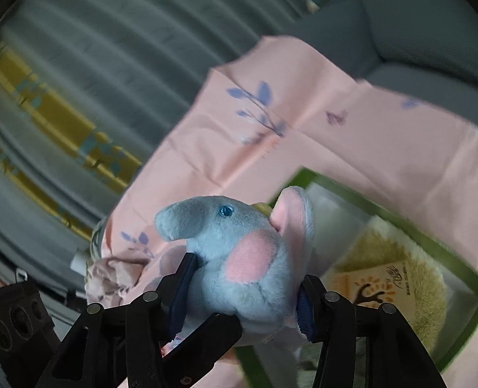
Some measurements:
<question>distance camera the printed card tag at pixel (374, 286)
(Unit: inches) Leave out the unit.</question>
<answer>4.8</answer>
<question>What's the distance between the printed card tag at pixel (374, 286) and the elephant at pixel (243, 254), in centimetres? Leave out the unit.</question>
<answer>11.6</answer>
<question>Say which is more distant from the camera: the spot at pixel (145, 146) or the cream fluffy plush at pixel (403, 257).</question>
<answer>spot at pixel (145, 146)</answer>
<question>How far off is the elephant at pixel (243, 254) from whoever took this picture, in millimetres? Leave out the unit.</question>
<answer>94</answer>
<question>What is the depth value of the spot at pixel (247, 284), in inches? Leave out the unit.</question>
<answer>3.5</answer>
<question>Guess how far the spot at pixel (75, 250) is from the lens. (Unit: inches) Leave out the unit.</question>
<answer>43.4</answer>
